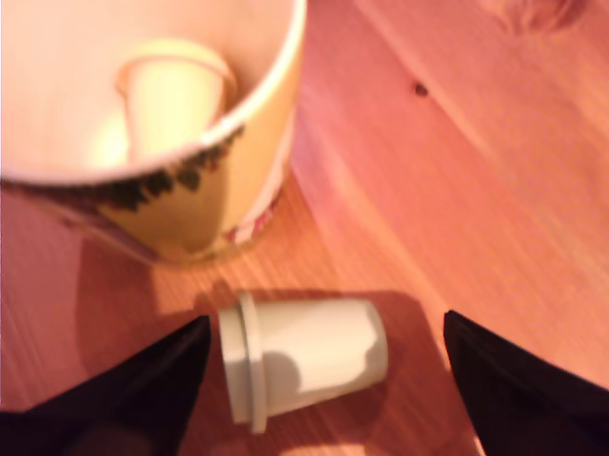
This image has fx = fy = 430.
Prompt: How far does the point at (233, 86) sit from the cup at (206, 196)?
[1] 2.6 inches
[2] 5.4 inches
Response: 1

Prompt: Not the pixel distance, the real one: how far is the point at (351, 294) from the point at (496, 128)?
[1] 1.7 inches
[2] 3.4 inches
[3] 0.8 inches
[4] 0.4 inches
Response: 2

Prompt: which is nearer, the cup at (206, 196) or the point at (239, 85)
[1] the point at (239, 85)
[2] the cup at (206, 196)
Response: 2

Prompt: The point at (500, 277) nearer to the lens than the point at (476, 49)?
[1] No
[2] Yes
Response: 2

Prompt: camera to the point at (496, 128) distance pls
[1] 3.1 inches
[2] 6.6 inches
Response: 2

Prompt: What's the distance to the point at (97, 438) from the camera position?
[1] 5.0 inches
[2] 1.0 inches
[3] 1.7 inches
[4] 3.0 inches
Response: 4

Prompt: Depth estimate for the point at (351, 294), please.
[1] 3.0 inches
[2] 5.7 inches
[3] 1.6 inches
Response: 2

